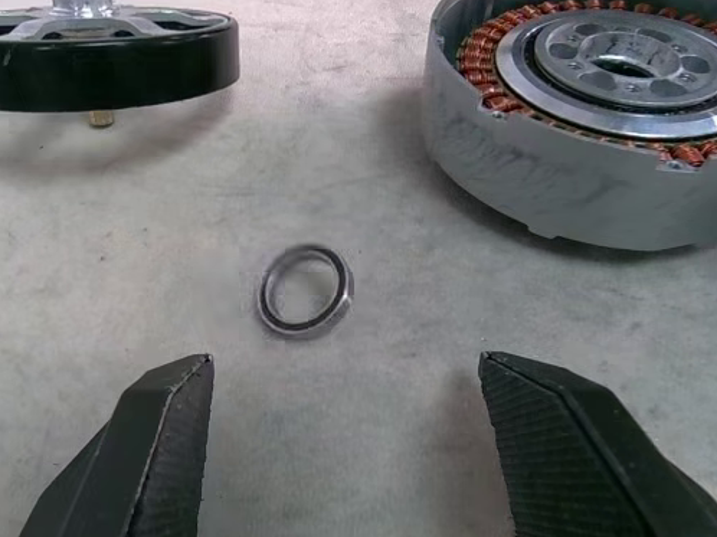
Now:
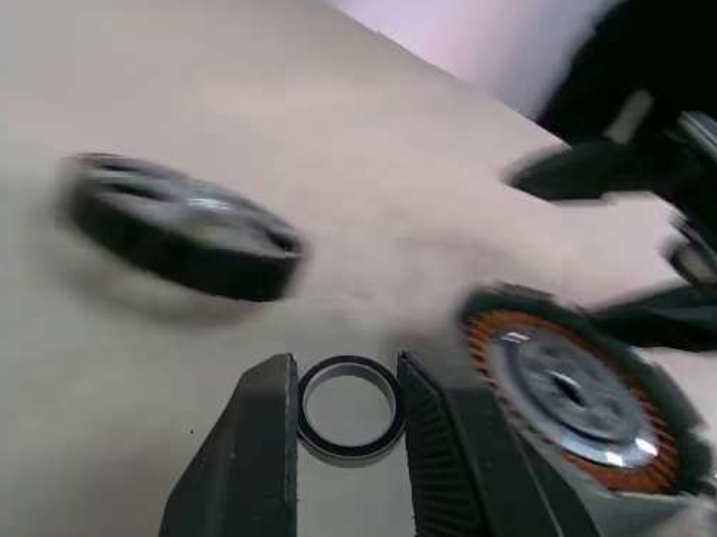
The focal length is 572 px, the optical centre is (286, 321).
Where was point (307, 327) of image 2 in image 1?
[273, 123]
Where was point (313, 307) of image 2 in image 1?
[278, 100]
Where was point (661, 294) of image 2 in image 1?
out of view
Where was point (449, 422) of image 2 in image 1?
on the gripper
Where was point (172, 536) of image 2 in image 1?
on the gripper
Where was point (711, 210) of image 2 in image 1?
out of view
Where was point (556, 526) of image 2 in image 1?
on the gripper
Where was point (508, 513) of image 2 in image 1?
on the gripper
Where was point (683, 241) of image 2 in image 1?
out of view
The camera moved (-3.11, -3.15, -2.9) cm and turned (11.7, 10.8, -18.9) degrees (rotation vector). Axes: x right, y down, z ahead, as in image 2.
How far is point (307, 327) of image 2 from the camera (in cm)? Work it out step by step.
Same point in image 1: (273, 123)
Lens distortion: small
Corrected for the turn = (273, 123) rotated by (-11.7, -10.8, 18.9) degrees = (213, 232)
Shift in y = 232 − 327 = -95 px
Pixels from centre = 232 − 321 = -89 px
Depth = (focal length × move down − pixels from centre × move ahead) / shift = (572 × (-3.15) − (-89) × (-2.9)) / (-95) = (-1801.8 − 258.1) / (-95) = -2059.9 / (-95) = 21.7 cm
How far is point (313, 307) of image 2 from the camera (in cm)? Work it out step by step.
Same point in image 1: (278, 100)
Lens distortion: small
Corrected for the turn = (278, 100) rotated by (-11.7, -10.8, 18.9) degrees = (225, 215)
Shift in y = 215 − 307 = -92 px
Pixels from centre = 215 − 321 = -106 px
Depth = (focal length × move down − pixels from centre × move ahead) / shift = (572 × (-3.15) − (-106) × (-2.9)) / (-92) = (-1801.8 − 307.4) / (-92) = -2109.2 / (-92) = 22.9 cm
